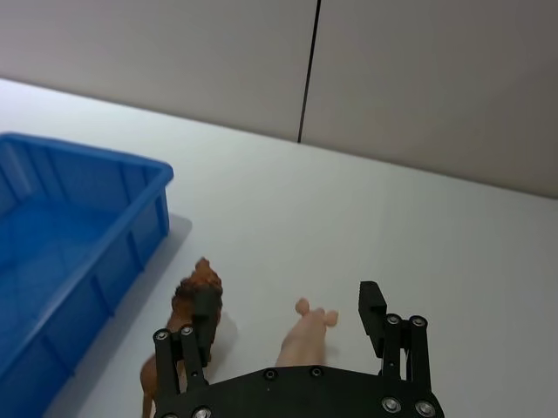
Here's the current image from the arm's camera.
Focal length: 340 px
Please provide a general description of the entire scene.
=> Two toy animals, one brown with a mane and one pale pink, rest on a white surface near a blue plastic bin. The black fingers of a gripper extend into view from the bottom edge. A plain, light-coloured wall or panel with a dark vertical line stands in the background.
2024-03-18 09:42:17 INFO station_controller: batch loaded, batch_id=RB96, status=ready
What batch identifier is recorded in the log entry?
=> The batch identifier recorded in the log entry is RB96.
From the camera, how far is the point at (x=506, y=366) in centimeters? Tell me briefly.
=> 26.5 cm from the camera.
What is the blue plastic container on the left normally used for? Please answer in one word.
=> Storage
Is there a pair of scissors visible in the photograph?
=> No, there is no pair of scissors visible in the photograph.
